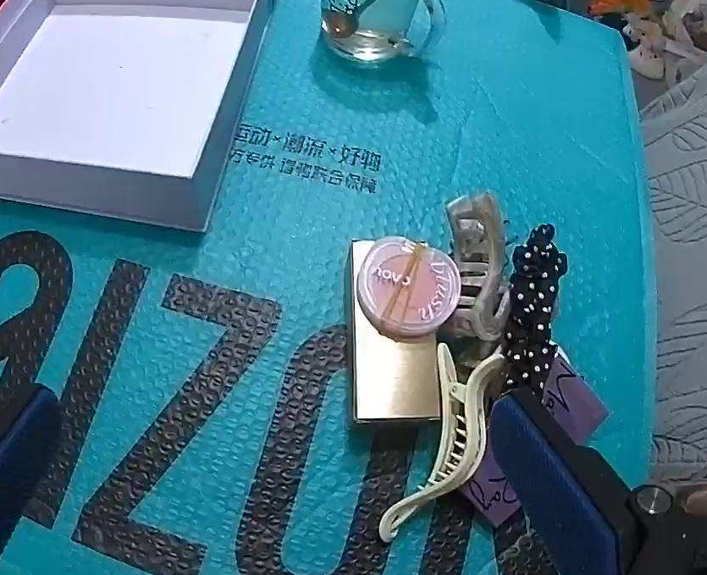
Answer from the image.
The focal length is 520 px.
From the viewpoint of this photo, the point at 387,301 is 264 mm away.
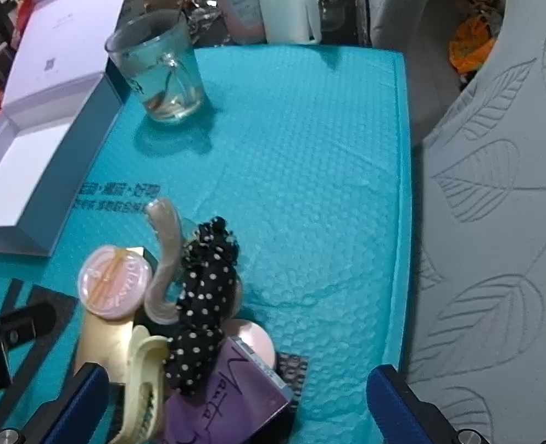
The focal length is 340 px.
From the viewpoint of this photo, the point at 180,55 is 295 mm away.
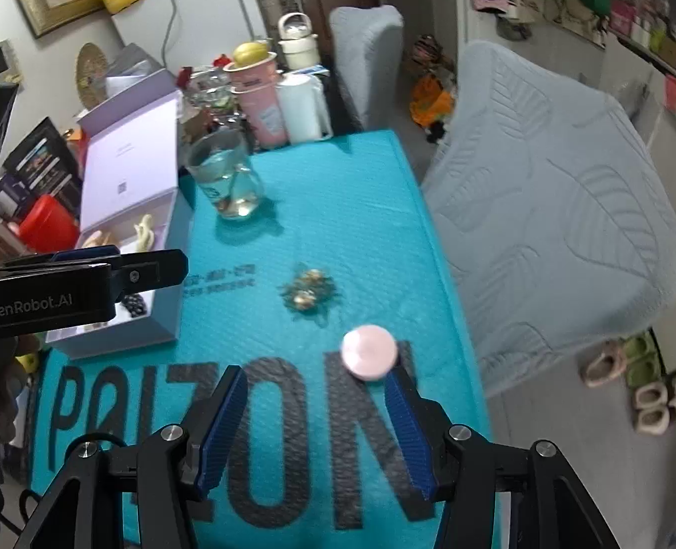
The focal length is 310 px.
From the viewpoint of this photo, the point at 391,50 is 474 mm away.
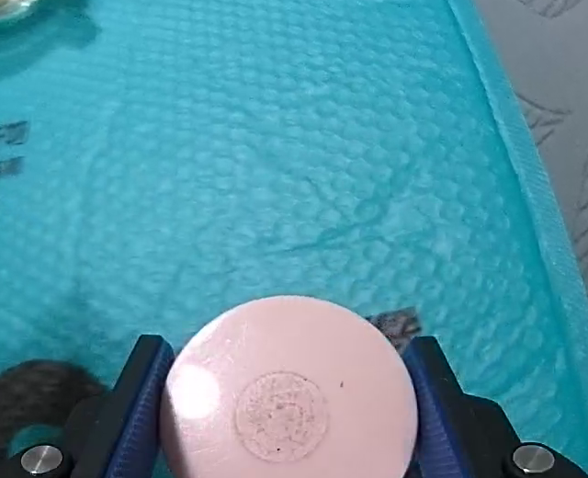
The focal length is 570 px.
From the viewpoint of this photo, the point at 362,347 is 106 mm away.
